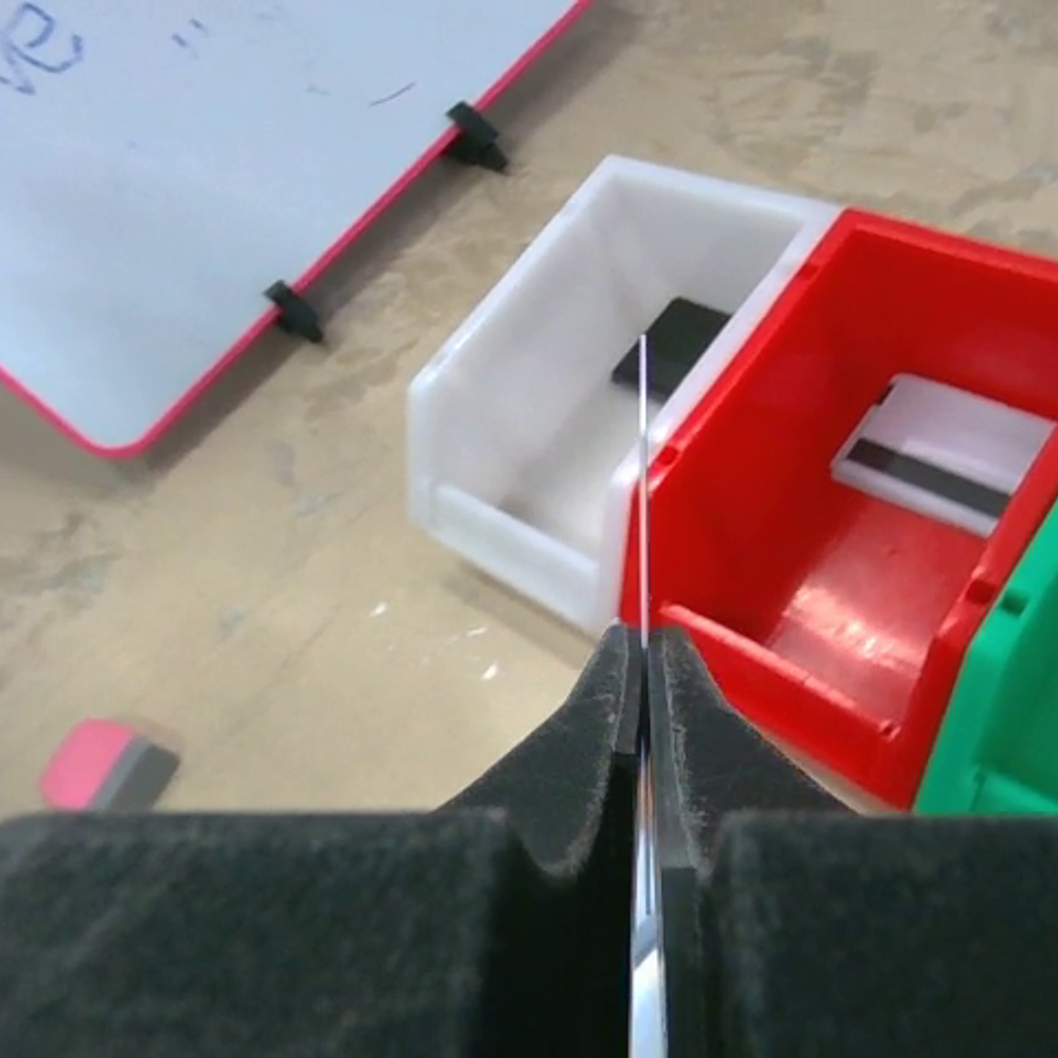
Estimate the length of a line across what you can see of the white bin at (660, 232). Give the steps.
Actual size ≈ 18.4 cm
Edges: (477, 565), (692, 175)
Apparent size = √((692 - 477)² + (565 - 175)²) = 445 px
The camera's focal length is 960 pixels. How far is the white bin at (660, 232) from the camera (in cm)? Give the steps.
Distance from the camera = focal length × actual size / apparent size = 960 × 18.4 / 445 = 39.7 cm
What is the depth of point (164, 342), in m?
0.524
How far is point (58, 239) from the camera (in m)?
0.511
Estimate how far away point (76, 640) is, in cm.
49.1
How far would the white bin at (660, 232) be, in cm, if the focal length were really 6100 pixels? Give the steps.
Distance from the camera = focal length × actual size / apparent size = 6100 × 18.4 / 445 = 252.2 cm
